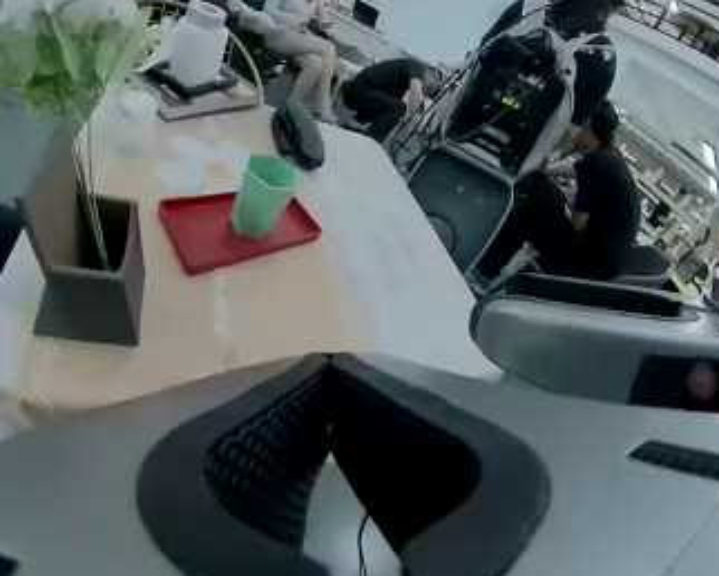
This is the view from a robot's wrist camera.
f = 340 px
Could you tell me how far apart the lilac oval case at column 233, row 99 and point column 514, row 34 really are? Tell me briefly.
This image doesn't seem to have a lilac oval case in it.
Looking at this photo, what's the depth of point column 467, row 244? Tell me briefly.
110.6 cm from the camera.
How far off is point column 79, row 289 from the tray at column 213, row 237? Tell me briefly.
roughly 19.2 cm
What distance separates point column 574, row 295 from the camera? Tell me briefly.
I'd say 17.9 cm.
